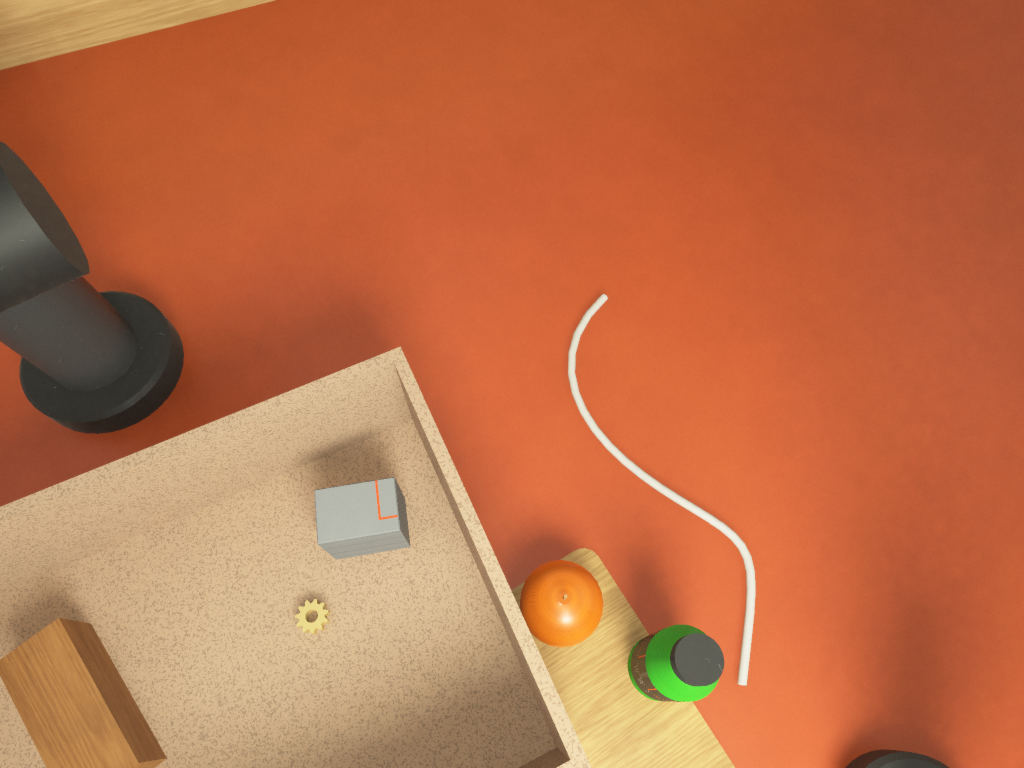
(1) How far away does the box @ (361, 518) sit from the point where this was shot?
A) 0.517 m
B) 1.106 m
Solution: A) 0.517 m
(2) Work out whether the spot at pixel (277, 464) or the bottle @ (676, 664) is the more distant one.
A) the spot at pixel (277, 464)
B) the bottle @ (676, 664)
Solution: A) the spot at pixel (277, 464)
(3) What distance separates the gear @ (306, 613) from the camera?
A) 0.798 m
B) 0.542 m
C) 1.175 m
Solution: B) 0.542 m
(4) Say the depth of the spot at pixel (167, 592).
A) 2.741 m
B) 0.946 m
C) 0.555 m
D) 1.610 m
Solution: C) 0.555 m
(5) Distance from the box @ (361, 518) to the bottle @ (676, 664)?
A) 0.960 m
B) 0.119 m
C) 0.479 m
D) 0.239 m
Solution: D) 0.239 m
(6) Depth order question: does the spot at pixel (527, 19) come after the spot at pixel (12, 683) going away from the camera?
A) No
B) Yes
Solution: B) Yes
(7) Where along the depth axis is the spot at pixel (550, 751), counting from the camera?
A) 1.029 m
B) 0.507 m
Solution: B) 0.507 m
